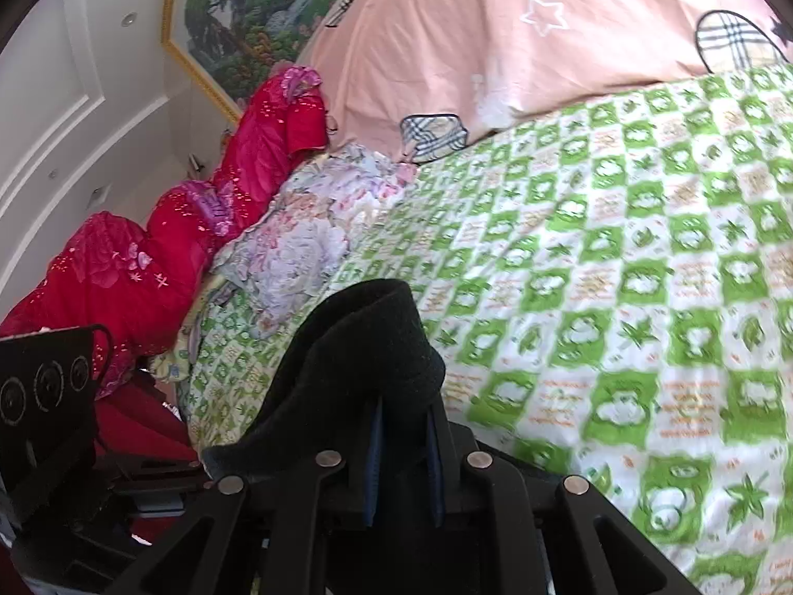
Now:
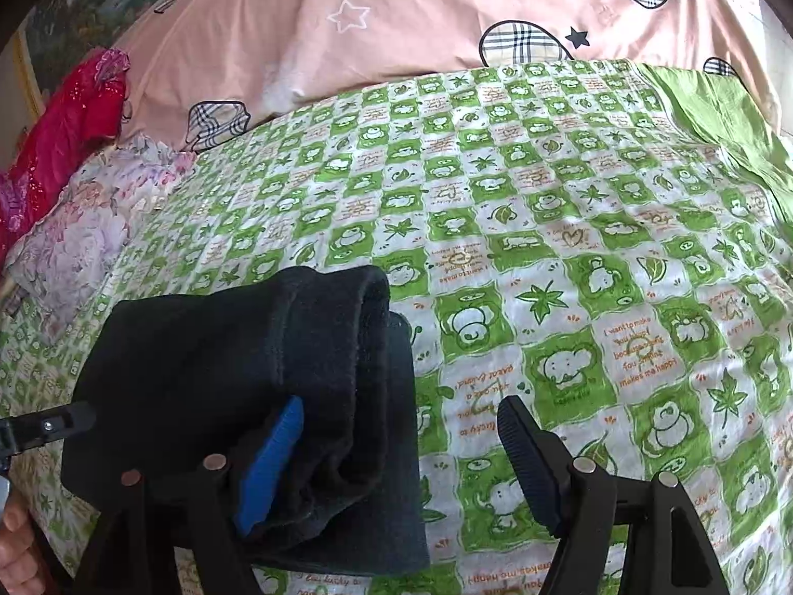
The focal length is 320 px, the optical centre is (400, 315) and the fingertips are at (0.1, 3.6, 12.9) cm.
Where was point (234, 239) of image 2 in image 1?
[456, 290]
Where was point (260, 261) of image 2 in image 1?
[481, 330]
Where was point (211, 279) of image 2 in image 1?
[428, 333]
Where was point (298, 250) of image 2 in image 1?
[522, 330]
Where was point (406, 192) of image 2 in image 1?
[648, 269]
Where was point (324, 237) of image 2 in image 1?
[552, 322]
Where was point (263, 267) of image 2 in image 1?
[484, 341]
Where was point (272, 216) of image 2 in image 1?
[498, 270]
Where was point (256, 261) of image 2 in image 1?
[477, 329]
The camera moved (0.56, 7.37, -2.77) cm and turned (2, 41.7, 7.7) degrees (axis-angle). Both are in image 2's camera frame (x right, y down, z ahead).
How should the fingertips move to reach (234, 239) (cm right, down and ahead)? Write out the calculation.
Same point in image 1: (456, 290)
Lens distortion: too large to triangulate
Depth by eye ≈ 29.7 cm
Right of the camera ≈ -17.4 cm
Down from the camera ≈ -7.9 cm
Offset = (right, down, depth) - fingertips = (-17.4, -7.9, 29.7) - (0.1, 3.6, 12.9) = (-17.5, -11.5, 16.8) cm
Is that point where the fingertips would close? no
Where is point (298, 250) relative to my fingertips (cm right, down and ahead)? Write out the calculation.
Same point in image 1: (522, 330)
Lens distortion: small
Without the rotation = (522, 330) rotated by (-2, -41.7, -7.7) degrees = (281, 342)
Parallax in y = 342 - 250 = 92 px
Pixels from centre = 342 - 315 = 27 px
Depth = (focal length × move down - pixels from centre × move ahead) / parallax = (320 × 7.37 - 27 × (-2.77)) / 92 = (2358.4 - (-74.79)) / 92 = 2433.19 / 92 = 26.4 cm
Right of the camera ≈ -8.8 cm
Down from the camera ≈ -5.6 cm
Offset = (right, down, depth) - fingertips = (-8.8, -5.6, 26.4) - (0.1, 3.6, 12.9) = (-8.9, -9.2, 13.5) cm
Is that point where the fingertips would close? no
